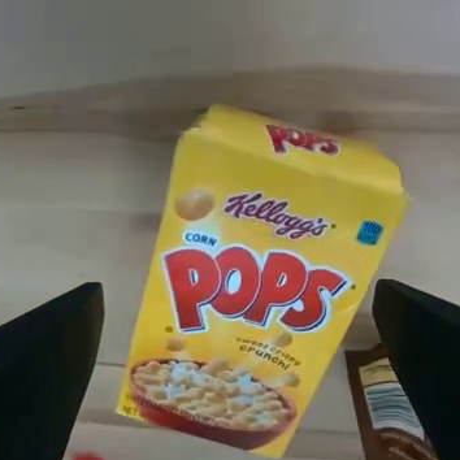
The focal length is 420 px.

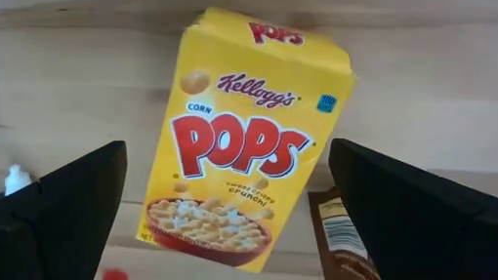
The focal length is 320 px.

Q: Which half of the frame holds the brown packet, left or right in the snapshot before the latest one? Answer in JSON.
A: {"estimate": "right"}
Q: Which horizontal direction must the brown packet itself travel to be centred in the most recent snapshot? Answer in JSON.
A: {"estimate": "left"}
